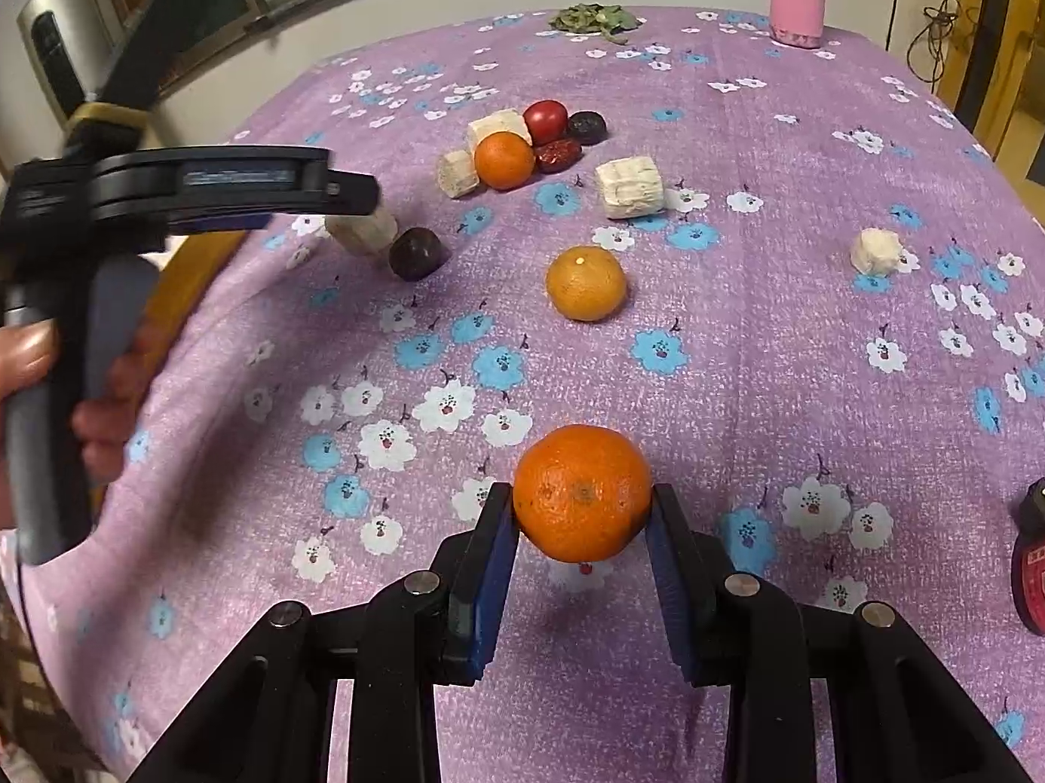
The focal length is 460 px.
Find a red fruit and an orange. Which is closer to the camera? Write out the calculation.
Red fruit: at (553, 157), depth ≈ 25.0 cm
Orange: at (583, 484), depth ≈ 10.3 cm
Comparison: 10.3 < 25.0
Closer to the camera: orange
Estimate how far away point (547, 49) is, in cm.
40.6
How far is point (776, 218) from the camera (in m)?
0.221
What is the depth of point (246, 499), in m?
0.162
